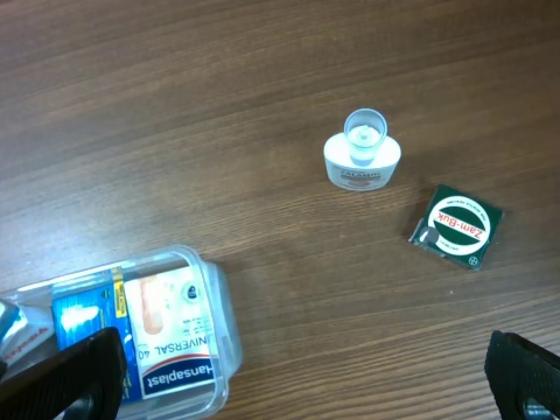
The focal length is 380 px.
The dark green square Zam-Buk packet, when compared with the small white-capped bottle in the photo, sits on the right.
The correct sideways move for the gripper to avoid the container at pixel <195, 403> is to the right.
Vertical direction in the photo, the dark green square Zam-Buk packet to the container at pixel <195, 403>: down.
